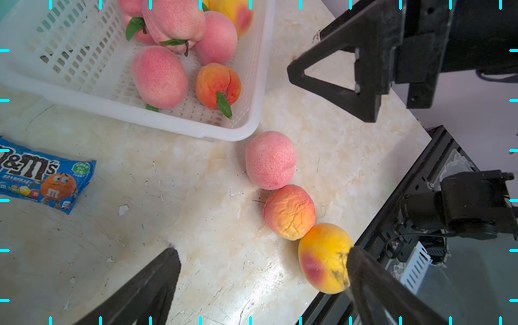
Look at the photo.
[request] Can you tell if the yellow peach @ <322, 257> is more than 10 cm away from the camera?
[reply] yes
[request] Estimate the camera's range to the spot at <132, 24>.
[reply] approximately 27 cm
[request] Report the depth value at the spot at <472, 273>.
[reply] approximately 38 cm
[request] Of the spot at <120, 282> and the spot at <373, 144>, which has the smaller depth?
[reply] the spot at <120, 282>
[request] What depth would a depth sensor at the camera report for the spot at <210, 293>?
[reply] approximately 24 cm
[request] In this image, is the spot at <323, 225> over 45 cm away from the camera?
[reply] no
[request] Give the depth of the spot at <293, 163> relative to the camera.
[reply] approximately 26 cm
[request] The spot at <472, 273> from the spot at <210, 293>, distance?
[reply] approximately 54 cm
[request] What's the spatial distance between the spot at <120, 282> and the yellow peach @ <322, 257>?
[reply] approximately 25 cm
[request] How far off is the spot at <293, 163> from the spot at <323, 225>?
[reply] approximately 10 cm
